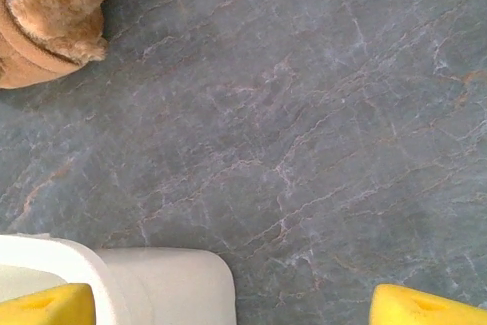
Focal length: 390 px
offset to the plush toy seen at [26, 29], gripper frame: 18 cm left, 2 cm up, 29 cm forward
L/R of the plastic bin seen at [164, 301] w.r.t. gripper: Left
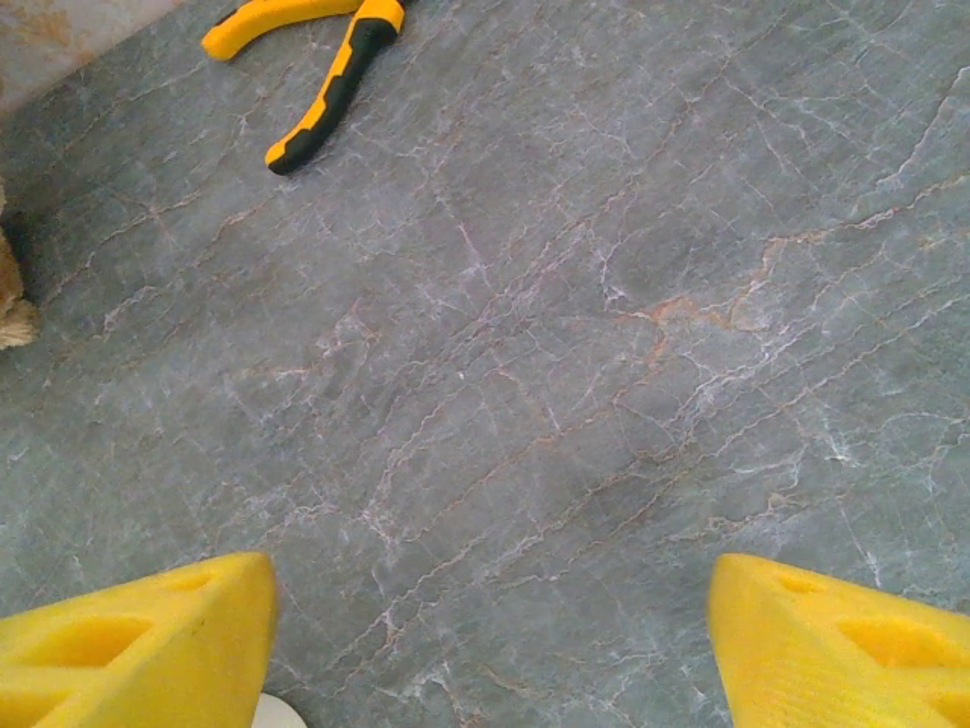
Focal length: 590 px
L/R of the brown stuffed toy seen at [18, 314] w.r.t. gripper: Left
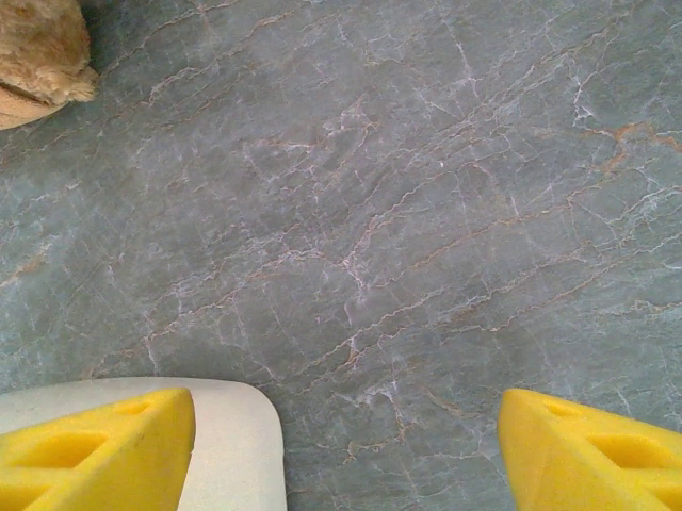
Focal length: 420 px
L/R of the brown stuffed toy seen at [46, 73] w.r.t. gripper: Left
